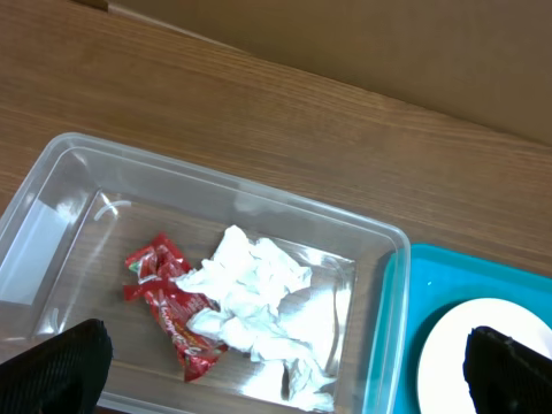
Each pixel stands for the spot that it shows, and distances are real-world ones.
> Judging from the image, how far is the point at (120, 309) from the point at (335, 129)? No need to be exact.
approximately 0.32m
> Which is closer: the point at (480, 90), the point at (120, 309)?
the point at (120, 309)
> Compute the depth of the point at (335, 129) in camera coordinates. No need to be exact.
approximately 0.47m
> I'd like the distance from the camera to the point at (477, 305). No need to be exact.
approximately 0.40m
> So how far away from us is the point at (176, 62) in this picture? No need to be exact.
approximately 0.47m
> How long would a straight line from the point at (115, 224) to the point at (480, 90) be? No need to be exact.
approximately 0.46m
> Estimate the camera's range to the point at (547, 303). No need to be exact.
approximately 0.43m
